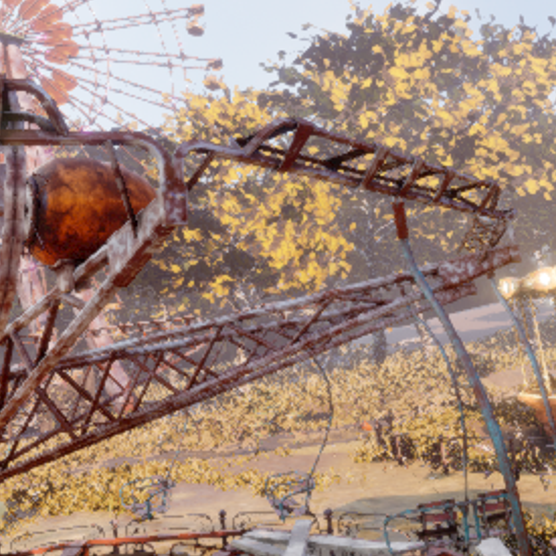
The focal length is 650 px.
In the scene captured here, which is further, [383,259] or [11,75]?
[383,259]

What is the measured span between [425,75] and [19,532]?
47652 millimetres

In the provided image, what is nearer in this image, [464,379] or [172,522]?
[172,522]

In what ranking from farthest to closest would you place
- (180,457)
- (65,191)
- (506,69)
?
(506,69) > (180,457) > (65,191)

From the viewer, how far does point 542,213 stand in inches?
2861

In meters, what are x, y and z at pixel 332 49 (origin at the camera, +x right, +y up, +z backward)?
(4.46, 18.93, -50.88)

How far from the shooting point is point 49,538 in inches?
600

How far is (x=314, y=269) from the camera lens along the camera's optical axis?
38387 millimetres

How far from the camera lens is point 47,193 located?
241 cm

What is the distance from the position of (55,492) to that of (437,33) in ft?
150

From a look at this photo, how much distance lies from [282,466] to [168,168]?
20774 mm

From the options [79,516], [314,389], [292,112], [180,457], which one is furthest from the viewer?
[292,112]

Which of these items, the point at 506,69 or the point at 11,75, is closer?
the point at 11,75

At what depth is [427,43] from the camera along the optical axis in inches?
2059

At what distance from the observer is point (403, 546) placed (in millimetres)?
8979

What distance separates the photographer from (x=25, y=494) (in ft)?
64.7

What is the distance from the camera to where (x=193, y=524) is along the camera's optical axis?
15458mm

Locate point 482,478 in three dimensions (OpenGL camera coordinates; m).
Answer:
(5.01, -4.75, -16.77)

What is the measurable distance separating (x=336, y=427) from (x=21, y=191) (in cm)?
3427

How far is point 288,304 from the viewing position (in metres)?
4.38

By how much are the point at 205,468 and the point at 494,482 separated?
973 centimetres

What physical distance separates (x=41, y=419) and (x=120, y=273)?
4315cm

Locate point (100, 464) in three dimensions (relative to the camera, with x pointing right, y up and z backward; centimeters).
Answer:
(-810, -815, -3083)
